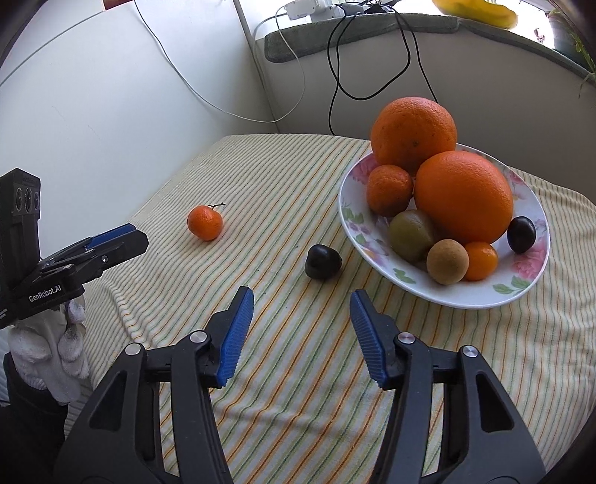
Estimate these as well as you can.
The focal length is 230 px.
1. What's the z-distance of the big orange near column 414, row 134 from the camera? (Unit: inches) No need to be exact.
5
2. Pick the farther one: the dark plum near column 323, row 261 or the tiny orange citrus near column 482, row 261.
dark plum
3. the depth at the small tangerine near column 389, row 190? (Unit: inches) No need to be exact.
6
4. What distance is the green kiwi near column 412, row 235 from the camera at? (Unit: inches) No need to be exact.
5
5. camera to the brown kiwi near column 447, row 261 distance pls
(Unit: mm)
101
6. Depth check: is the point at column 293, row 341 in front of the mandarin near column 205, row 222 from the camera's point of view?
Yes
